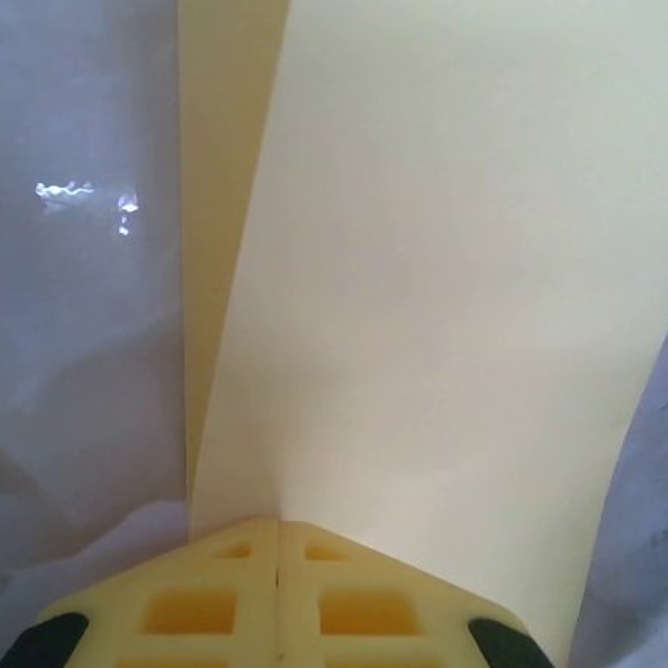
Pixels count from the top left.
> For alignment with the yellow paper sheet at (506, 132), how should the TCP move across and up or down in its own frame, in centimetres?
right by 3.6 centimetres, then up by 5.7 centimetres
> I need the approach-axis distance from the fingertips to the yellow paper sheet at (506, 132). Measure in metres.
0.032 metres
